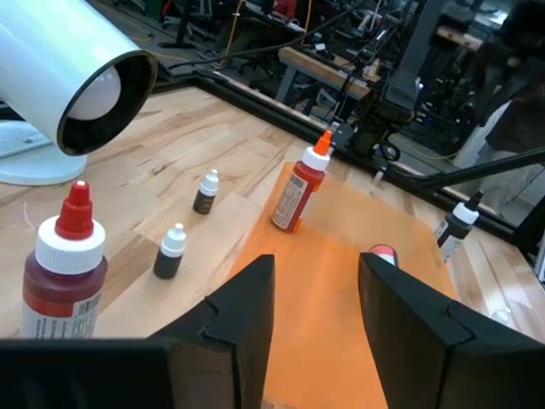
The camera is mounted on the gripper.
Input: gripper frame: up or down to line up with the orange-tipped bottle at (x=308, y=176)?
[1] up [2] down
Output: [2] down
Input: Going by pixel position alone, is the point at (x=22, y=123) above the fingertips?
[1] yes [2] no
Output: [1] yes
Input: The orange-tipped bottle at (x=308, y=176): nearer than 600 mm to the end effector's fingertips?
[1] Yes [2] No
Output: [1] Yes
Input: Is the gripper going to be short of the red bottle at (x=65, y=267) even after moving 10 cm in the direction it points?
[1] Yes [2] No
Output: [2] No
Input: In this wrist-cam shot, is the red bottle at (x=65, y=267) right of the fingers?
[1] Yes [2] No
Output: [2] No
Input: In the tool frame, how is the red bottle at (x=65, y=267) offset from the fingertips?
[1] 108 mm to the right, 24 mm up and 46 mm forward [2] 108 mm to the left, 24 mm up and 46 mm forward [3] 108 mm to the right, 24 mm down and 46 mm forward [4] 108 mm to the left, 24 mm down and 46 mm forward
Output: [4] 108 mm to the left, 24 mm down and 46 mm forward
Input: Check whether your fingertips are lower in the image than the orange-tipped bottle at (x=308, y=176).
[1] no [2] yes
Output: [2] yes
